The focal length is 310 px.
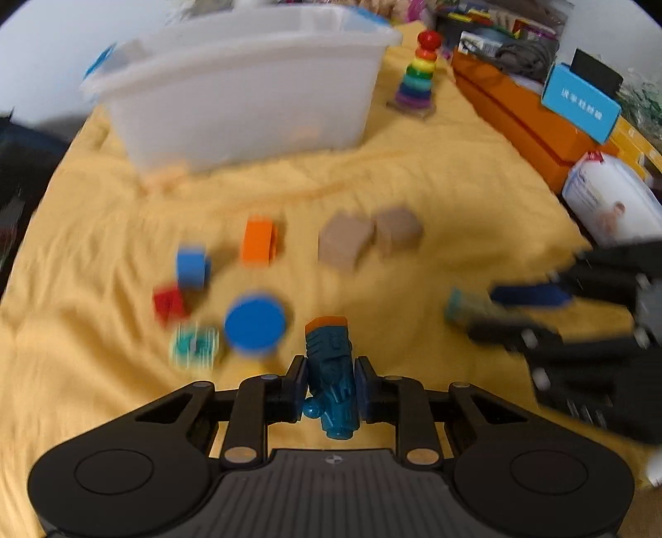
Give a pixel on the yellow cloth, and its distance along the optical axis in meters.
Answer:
(435, 178), 0.271 meters

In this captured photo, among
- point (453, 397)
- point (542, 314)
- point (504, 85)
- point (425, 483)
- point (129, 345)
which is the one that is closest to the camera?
point (425, 483)

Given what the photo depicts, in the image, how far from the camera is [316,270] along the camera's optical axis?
0.211 meters

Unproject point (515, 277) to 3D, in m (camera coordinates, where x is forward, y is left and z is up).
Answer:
(0.212, -0.145, 0.013)

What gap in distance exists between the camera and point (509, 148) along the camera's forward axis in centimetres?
31.0

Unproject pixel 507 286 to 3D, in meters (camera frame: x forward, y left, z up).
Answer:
(0.178, -0.115, 0.005)

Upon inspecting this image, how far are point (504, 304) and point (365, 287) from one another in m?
0.095

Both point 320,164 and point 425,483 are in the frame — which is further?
point 320,164

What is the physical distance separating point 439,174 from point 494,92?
0.762 feet

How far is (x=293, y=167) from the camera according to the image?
266 mm

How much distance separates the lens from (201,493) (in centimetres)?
4.6

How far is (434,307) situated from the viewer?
19.8 cm

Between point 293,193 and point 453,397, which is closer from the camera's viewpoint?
point 453,397

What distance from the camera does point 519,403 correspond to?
0.533 ft

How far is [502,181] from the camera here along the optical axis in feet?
0.915

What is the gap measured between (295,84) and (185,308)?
19.2 cm

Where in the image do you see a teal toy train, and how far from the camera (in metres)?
(331, 368), 0.135 metres

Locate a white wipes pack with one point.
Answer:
[612, 203]

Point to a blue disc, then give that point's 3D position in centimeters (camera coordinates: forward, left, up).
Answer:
(255,323), at (18.1, 4.5, -1.7)

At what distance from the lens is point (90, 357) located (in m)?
0.155

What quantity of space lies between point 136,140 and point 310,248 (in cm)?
17.9
